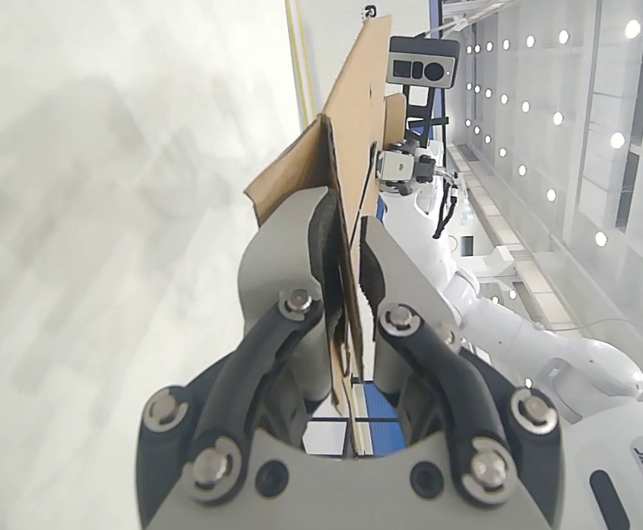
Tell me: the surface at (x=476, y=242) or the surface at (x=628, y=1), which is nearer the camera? the surface at (x=628, y=1)
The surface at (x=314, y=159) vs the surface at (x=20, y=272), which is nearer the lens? the surface at (x=314, y=159)
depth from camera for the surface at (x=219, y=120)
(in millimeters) 384 millimetres
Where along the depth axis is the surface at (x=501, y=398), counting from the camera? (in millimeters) 74 millimetres
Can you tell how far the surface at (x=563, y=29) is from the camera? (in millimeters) 4874 millimetres
